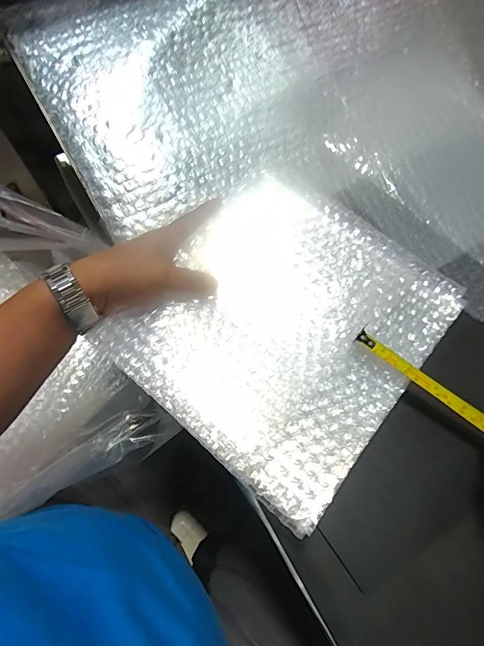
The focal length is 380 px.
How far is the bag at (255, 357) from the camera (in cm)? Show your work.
Endpoints: (195, 237), (385, 420)
Actual size ≈ 22.7 cm
Size in the image = √((385 - 195)² + (420 - 237)²) = 264 px
Depth = focal length × actual size / size in the image = 380 × 22.7 / 264 = 32.7 cm
